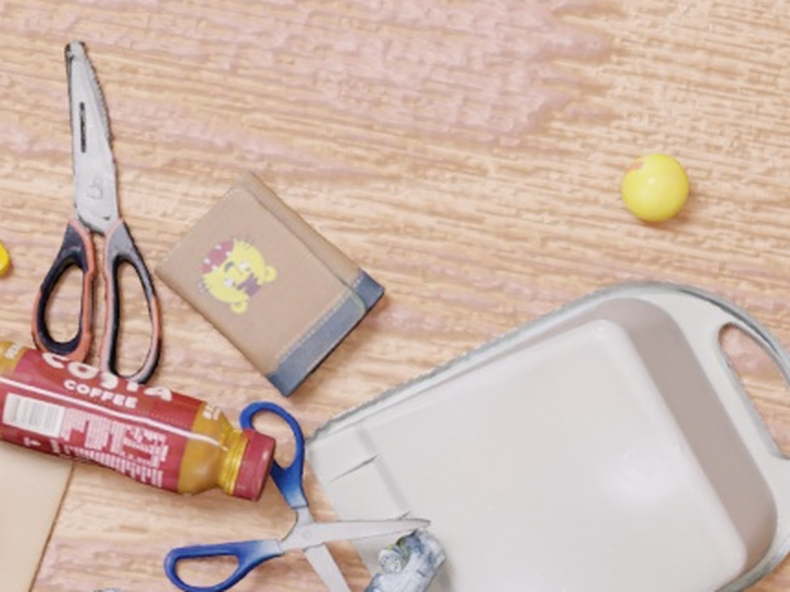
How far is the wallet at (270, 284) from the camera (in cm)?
101.6
